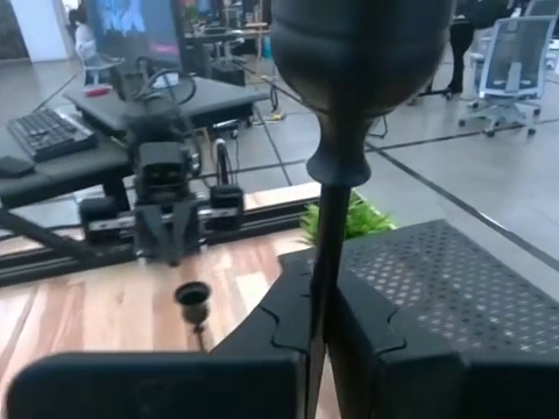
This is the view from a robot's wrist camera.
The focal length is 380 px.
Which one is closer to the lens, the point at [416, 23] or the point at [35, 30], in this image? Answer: the point at [416, 23]
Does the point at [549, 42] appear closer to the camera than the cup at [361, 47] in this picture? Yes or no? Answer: no
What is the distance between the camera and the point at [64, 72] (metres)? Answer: 5.31 meters
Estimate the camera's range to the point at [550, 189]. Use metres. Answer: 2.61 meters
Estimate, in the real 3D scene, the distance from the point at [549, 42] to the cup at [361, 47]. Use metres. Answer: 4.24 meters
